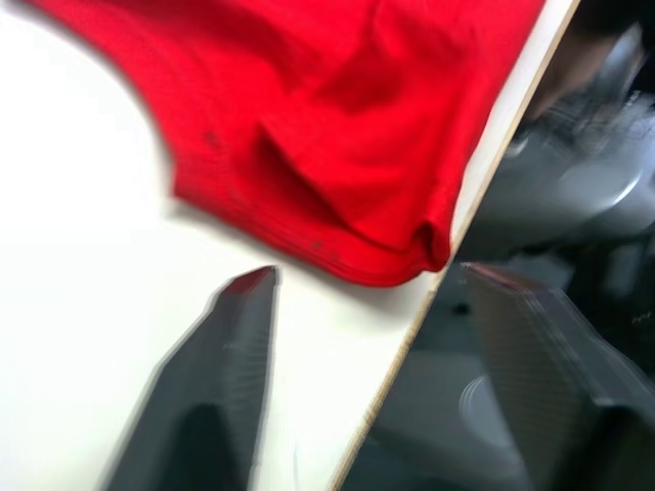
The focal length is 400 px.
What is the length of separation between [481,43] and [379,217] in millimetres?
107

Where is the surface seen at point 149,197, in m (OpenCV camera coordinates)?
(-0.062, -0.016, 0.141)

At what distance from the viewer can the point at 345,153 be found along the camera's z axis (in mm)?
148

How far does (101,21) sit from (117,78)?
0.076 feet

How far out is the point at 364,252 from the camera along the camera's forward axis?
0.139m

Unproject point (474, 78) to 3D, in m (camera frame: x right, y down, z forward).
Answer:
(0.064, -0.072, 0.174)

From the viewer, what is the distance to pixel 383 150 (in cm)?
15.3

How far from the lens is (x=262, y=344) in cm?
7.8

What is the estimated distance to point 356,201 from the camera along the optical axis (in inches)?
5.57

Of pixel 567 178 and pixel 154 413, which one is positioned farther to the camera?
pixel 567 178

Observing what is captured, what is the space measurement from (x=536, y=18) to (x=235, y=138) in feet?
0.637

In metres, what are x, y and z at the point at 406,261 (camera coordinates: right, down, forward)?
(0.027, 0.006, 0.137)

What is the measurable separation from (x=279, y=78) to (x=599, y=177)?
0.316m

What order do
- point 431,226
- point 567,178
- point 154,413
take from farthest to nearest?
point 567,178, point 431,226, point 154,413

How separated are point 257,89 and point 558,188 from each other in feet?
1.013

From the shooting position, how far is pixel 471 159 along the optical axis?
18.0 cm

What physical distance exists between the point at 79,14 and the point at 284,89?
0.088m

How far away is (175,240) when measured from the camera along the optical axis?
0.449ft

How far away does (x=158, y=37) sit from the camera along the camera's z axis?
6.35 inches

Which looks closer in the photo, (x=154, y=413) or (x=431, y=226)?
(x=154, y=413)

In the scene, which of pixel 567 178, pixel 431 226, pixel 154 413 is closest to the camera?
pixel 154 413

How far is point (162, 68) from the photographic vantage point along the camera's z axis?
0.516 ft
